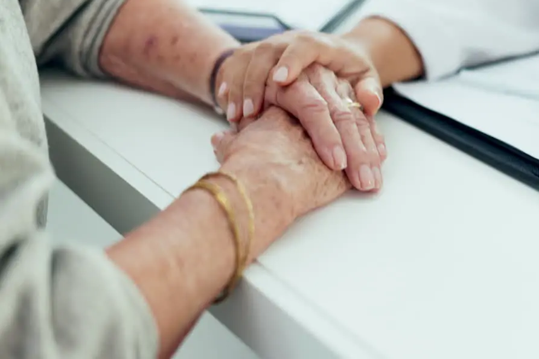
Straight-line distance, the sweater cuff at x=109, y=9 to the gold bangle bracelet at x=233, y=229? A rough figure will do. Spell it out.
twenty-seven centimetres
The gold bangle bracelet at x=233, y=229 is how far from the camera? A rough figure will do. Spell it out.
fifty-six centimetres
